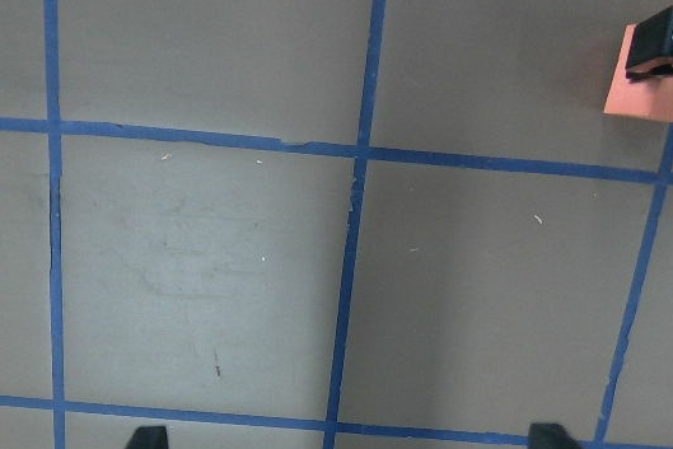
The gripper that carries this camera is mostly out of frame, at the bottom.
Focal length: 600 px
**Question:** Lateral offset, tool tip to the orange block (millimeters)?
**Answer:** right 230 mm

**Question:** Advance the TCP 100 mm along its approach direction: would it remain short of the orange block?
**Answer:** yes

**Question:** How far should the fingers shift up or down, in the wrist frame, to be in line with the orange block (millimeters)?
**Answer:** up 116 mm

